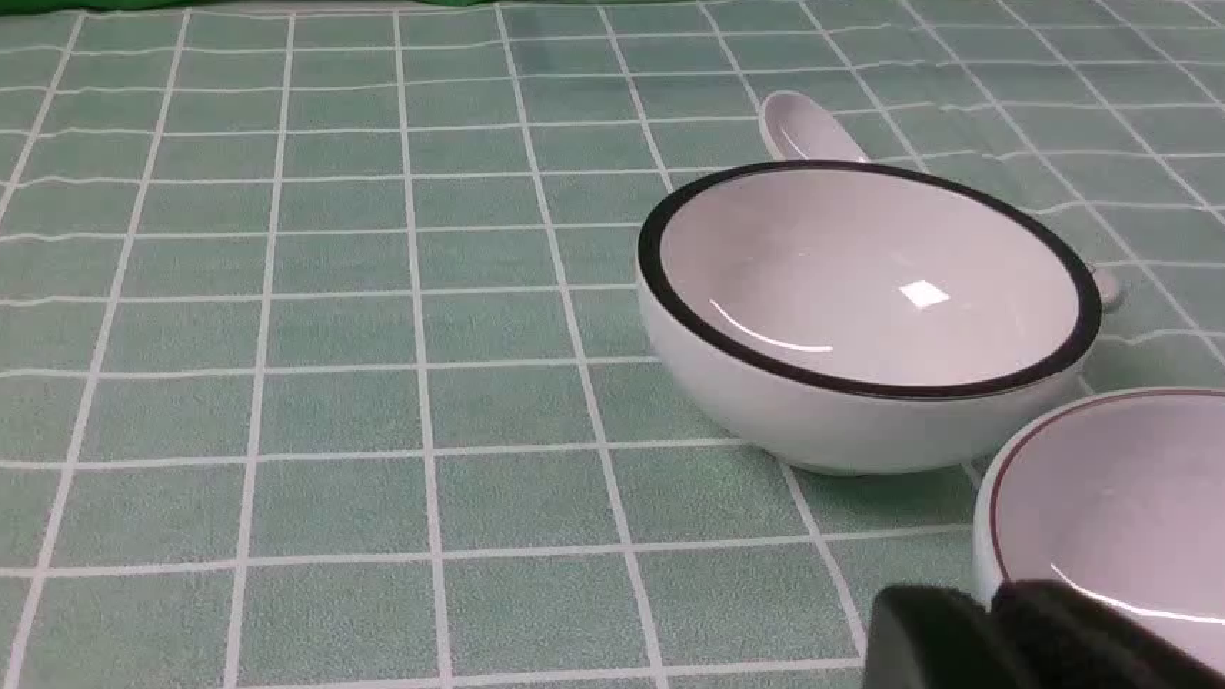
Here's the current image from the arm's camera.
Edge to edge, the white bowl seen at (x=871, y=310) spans 10.8cm.
